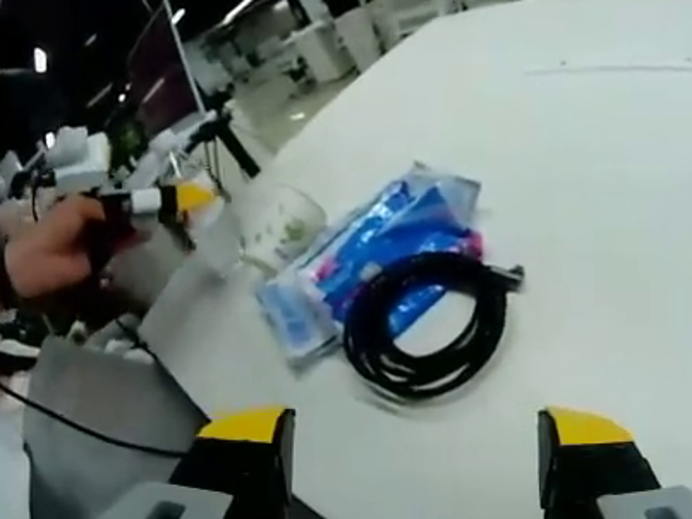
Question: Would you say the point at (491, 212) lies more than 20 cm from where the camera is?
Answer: Yes

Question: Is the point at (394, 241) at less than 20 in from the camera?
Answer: Yes

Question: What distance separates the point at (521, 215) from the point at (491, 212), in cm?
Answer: 3 cm or so.

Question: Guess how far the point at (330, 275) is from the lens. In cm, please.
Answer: About 28 cm from the camera.

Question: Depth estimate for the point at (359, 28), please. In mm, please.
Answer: 3039 mm.

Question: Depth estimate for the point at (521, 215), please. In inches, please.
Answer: Roughly 11 in from the viewpoint.

